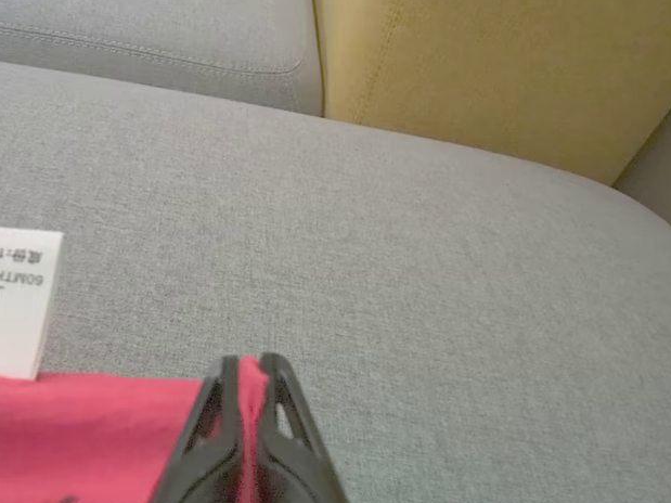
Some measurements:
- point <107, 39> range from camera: 524 millimeters
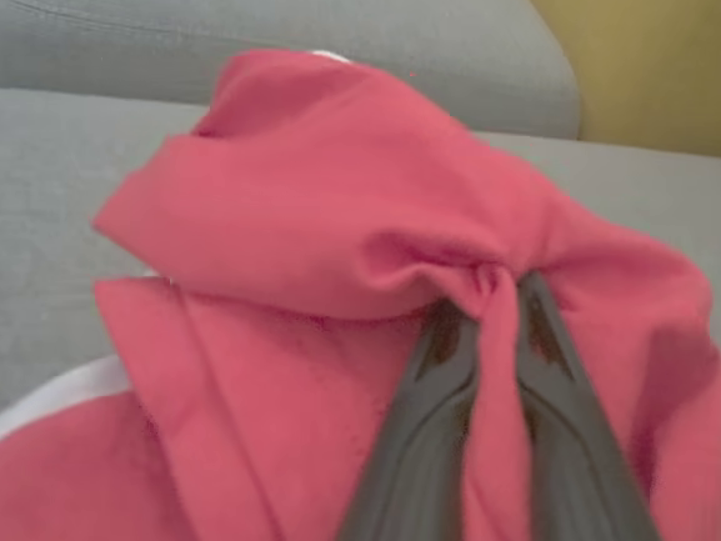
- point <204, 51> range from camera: 467 millimeters
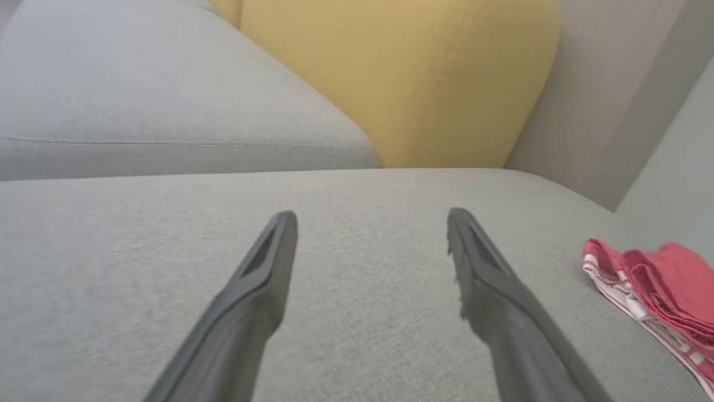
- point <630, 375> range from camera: 254 millimeters
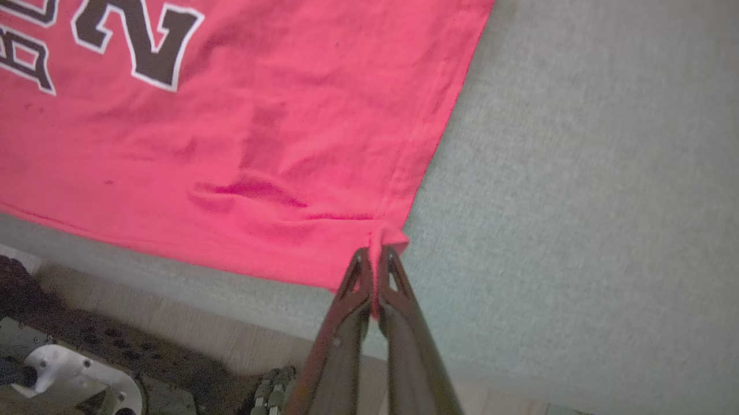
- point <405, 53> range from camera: 155 millimeters
